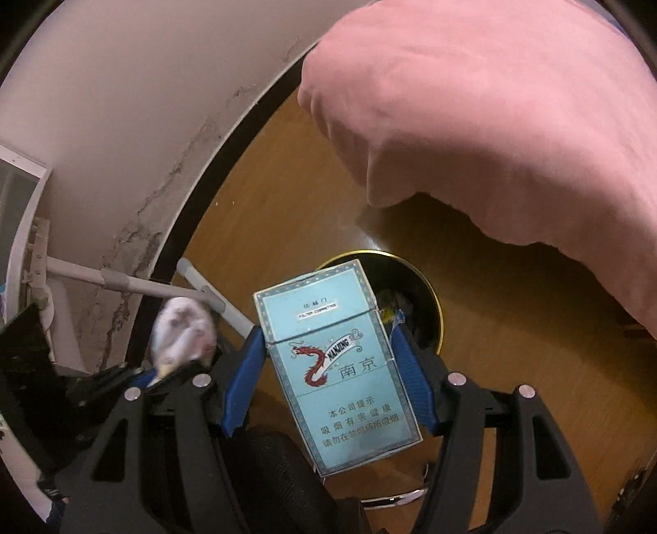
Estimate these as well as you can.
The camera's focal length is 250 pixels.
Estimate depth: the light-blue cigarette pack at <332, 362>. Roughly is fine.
111 millimeters
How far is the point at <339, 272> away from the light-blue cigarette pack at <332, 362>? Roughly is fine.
43 millimeters
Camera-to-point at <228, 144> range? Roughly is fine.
814 millimeters
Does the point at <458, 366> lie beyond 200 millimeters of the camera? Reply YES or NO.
YES
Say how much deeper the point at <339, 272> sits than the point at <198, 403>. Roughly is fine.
62 millimeters
